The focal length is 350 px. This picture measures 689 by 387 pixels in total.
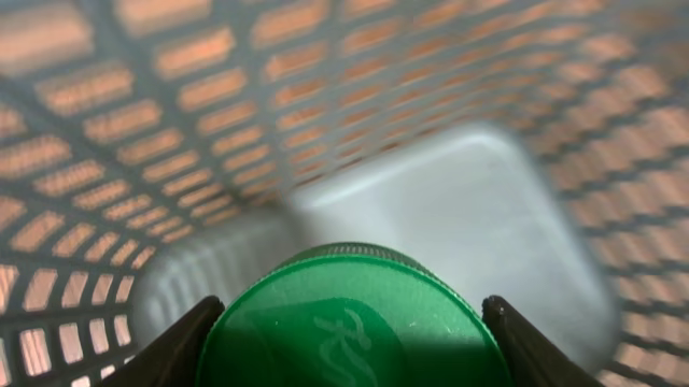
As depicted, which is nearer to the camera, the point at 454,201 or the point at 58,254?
the point at 58,254

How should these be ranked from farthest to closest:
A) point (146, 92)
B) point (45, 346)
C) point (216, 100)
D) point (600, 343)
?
point (600, 343), point (45, 346), point (216, 100), point (146, 92)

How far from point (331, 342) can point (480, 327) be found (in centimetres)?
3.0

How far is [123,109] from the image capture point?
0.136 meters

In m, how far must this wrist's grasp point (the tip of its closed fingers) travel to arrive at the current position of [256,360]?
0.031

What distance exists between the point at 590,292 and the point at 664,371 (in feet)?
0.221

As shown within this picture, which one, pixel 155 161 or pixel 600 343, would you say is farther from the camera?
pixel 600 343

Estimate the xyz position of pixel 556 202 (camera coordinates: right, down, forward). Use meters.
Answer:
(0.183, 0.007, 0.302)

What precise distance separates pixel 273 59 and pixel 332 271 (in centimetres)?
10.8

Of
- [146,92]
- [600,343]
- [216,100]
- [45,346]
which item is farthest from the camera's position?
[600,343]

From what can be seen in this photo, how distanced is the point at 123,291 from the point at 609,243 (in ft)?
1.217

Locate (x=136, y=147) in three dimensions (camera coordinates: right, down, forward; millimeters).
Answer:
(-95, -21, 157)

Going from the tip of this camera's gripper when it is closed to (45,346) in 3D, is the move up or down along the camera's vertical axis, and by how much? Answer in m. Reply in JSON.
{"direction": "down", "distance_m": 0.046}

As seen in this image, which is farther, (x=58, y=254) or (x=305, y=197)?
(x=305, y=197)

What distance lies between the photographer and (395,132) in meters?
0.273

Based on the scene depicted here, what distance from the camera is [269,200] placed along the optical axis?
28.2cm

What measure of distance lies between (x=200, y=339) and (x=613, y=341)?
326mm

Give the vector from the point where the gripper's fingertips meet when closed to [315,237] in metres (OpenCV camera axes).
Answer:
(-0.024, 0.002, 0.196)

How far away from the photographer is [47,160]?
0.459ft

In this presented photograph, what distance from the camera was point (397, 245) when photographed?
297 millimetres

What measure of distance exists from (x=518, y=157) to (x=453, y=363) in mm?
284

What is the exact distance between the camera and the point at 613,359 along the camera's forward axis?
26.9cm

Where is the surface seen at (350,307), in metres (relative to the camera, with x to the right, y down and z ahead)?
(0.001, 0.023, 0.070)

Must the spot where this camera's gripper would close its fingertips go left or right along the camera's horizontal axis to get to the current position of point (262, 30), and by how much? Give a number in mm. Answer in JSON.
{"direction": "left", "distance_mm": 31}

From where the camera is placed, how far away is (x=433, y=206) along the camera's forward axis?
0.307 metres

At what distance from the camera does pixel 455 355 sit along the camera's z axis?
0.069 meters

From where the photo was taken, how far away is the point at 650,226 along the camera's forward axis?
0.243 m
